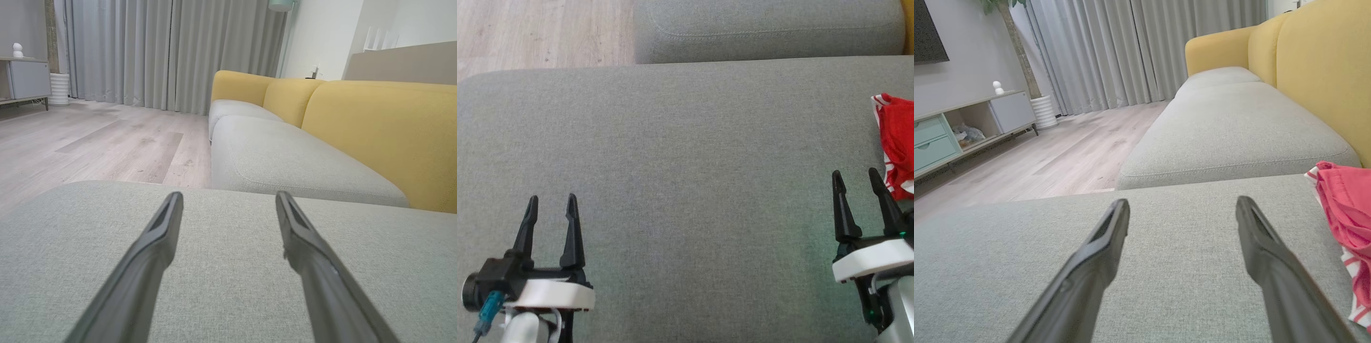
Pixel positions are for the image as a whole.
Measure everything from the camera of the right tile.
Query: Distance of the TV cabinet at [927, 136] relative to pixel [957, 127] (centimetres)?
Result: 52.3
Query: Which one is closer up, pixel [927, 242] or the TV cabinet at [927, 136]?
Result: pixel [927, 242]
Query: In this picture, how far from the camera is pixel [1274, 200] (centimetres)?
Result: 31.4
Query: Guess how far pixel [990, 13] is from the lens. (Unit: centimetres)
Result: 304.5
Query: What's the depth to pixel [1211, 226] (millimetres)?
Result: 291
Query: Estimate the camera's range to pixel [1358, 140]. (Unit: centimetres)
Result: 52.9
